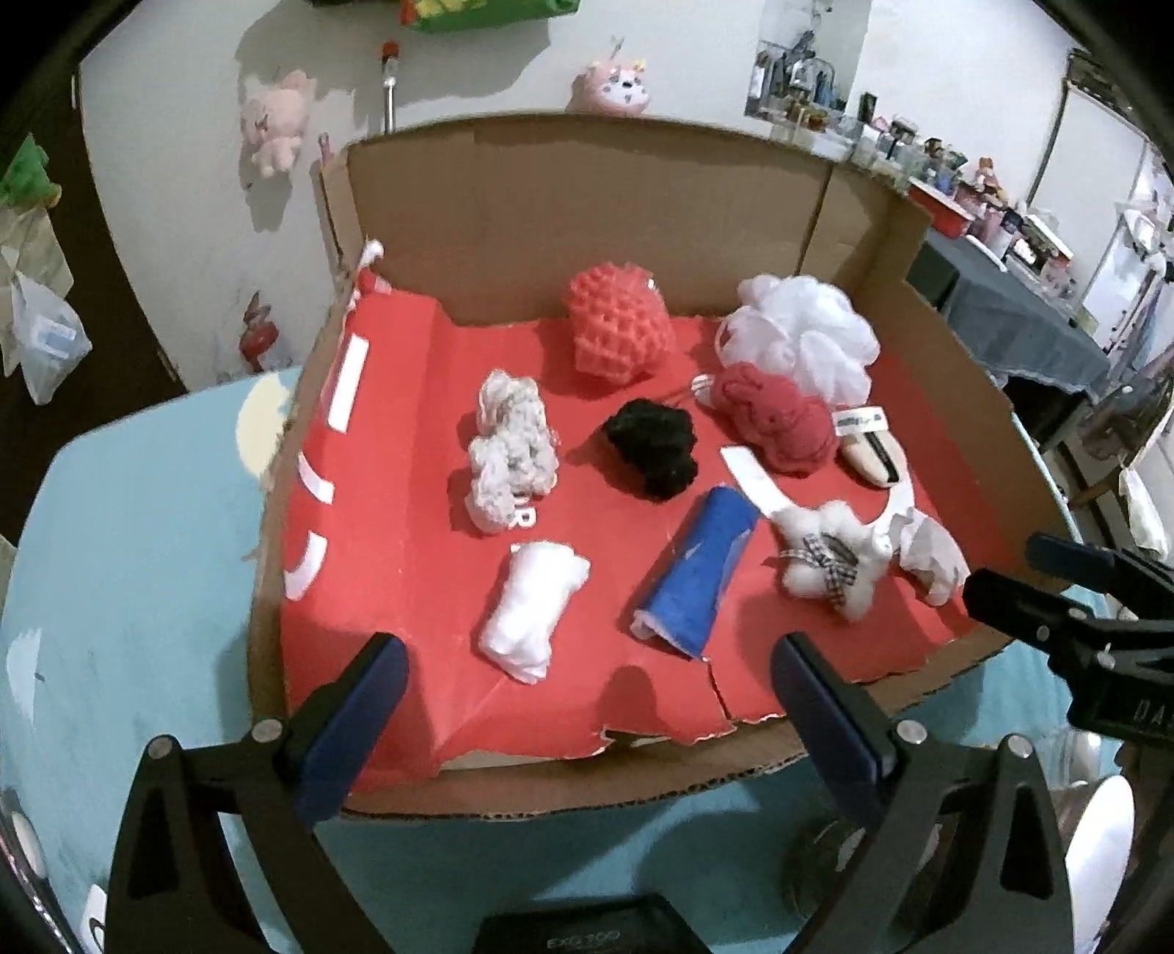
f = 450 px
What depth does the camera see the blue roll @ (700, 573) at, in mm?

164

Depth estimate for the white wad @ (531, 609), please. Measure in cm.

15.1

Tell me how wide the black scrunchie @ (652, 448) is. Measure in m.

0.033

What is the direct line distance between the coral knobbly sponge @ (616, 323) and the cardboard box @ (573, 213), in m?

0.079

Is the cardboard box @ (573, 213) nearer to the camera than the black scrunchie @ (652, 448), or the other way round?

black scrunchie

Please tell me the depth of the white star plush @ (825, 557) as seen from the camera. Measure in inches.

7.0

